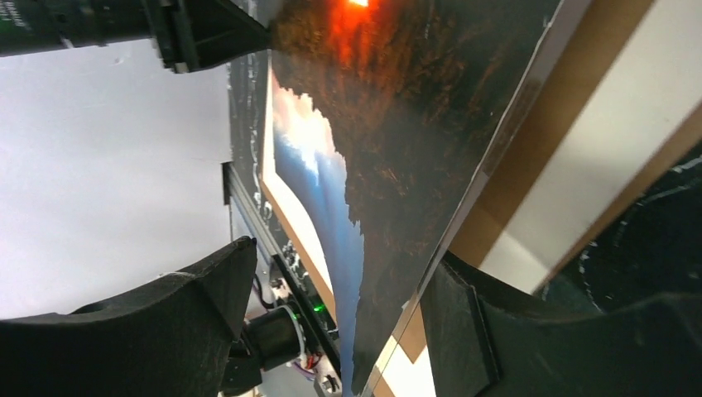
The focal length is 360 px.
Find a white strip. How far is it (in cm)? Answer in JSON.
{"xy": [646, 95], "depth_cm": 10.7}
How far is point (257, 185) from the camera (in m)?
0.478
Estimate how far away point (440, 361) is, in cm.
11.0
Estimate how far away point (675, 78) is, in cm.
10.1
